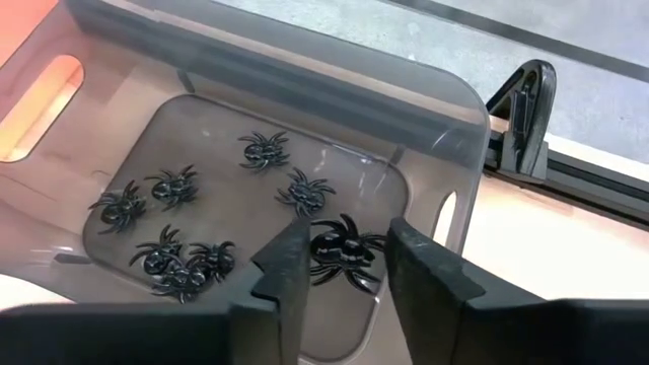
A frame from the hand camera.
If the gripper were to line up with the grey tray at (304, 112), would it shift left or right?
left

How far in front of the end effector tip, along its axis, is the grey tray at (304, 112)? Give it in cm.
12.0 centimeters

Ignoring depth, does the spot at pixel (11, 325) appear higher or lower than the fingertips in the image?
lower

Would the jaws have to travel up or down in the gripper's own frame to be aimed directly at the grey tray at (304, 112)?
up

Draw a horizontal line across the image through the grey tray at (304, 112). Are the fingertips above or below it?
below

